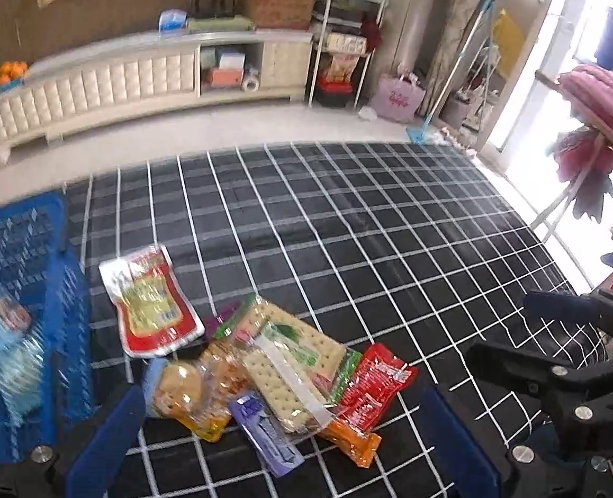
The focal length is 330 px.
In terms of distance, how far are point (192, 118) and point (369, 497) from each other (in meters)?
1.663

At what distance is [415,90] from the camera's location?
1.682m

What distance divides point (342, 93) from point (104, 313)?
178.3 centimetres

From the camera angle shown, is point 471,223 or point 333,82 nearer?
point 471,223

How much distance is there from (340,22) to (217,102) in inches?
31.62

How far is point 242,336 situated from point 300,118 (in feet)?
5.036

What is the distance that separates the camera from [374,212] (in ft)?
1.615

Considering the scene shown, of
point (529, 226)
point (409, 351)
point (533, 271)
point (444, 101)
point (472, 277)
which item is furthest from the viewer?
point (444, 101)

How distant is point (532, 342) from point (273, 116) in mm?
1552

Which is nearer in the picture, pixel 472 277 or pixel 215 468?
pixel 215 468

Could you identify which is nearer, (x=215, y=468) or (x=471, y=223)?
(x=215, y=468)

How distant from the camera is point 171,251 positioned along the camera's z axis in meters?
0.377

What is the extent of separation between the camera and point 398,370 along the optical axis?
1.028ft

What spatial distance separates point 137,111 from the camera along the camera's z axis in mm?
1375

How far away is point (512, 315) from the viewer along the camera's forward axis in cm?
40.8

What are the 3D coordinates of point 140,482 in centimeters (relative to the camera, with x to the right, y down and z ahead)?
(-14.4, 20.1, 20.1)

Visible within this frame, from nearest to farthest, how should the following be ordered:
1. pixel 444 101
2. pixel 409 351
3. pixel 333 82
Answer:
pixel 409 351
pixel 333 82
pixel 444 101

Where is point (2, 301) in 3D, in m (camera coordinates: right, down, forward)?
(-0.320, 0.043, 0.227)

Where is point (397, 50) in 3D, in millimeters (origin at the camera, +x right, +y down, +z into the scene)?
(554, -1197, 1622)

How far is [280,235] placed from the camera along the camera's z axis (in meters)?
0.425

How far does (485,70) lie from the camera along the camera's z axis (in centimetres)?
204.5

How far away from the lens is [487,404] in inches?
12.19

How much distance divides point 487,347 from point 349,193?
16.14 inches
